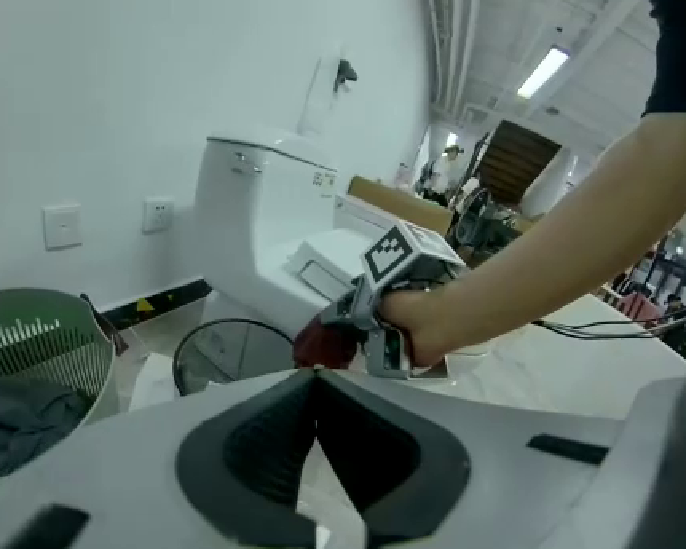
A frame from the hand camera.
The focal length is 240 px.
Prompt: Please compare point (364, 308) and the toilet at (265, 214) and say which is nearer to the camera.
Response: Point (364, 308)

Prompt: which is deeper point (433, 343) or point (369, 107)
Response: Point (369, 107)

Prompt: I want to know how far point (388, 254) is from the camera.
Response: 9.9 inches

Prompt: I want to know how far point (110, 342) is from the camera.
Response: 10.1 inches

